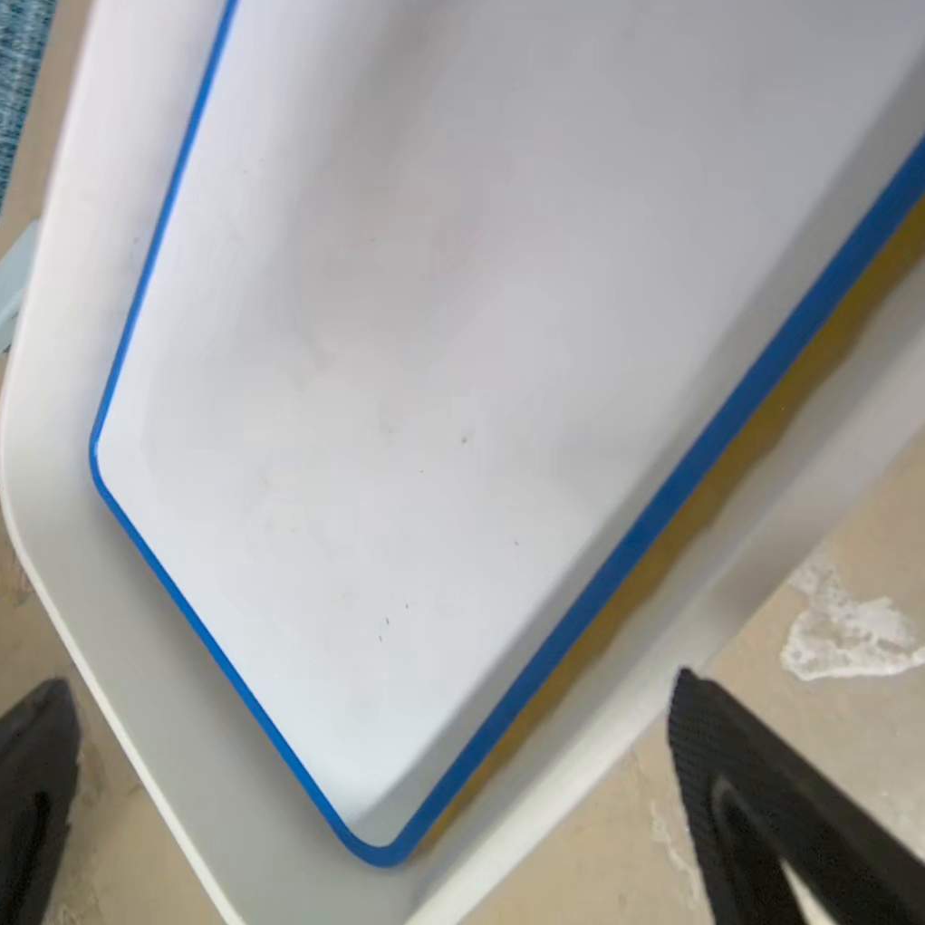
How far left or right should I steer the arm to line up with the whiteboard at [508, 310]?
3.7 cm to the right.
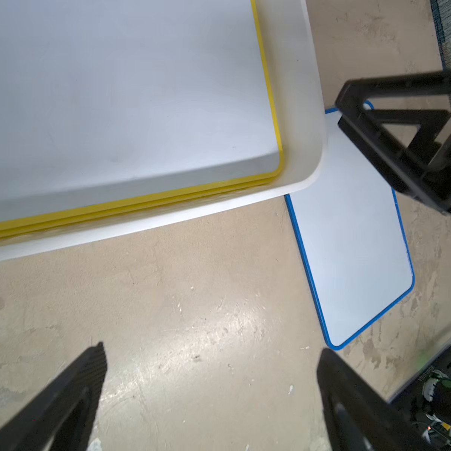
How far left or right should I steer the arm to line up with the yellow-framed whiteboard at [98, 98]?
10.5 cm to the left.
